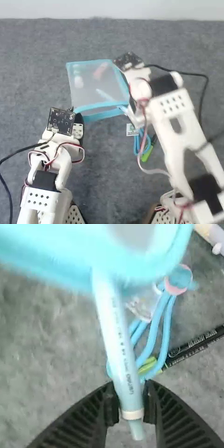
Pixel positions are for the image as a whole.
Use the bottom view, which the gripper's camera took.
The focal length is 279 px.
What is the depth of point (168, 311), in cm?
21.7
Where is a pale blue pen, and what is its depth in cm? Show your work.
Location: (115, 334)
Endpoints: (107, 356), (133, 351)
Size in pixels = sqrt((133 - 107)**2 + (356 - 351)**2) = 26 px
Real size ~ 1.2 cm
Distance = focal length * real size / size in pixels = 279 * 1.2 / 26 = 12.9 cm
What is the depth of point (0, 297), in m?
0.216
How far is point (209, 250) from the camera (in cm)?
20.6
